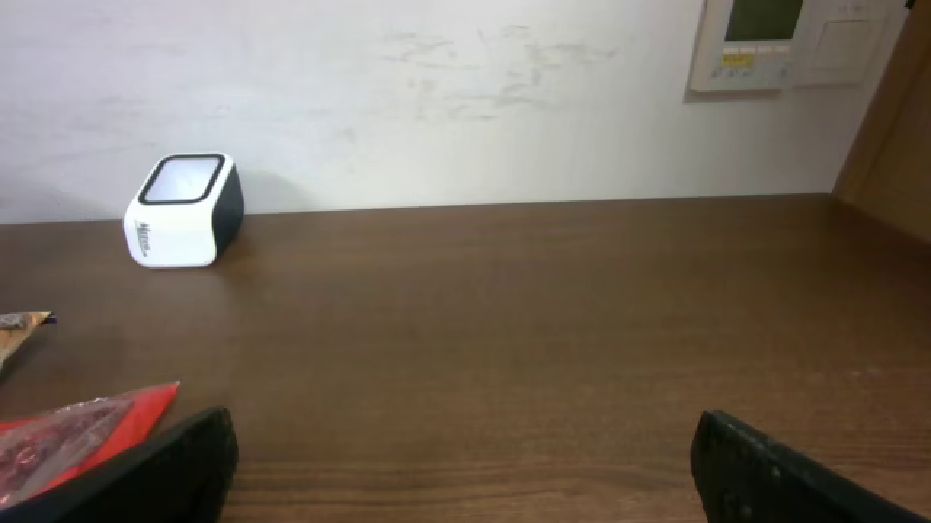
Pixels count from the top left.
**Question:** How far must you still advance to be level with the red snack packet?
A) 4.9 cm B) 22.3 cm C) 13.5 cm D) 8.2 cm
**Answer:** C)

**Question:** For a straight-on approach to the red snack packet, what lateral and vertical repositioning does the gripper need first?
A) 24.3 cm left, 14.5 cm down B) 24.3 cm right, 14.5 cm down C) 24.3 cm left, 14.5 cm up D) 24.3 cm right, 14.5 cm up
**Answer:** A)

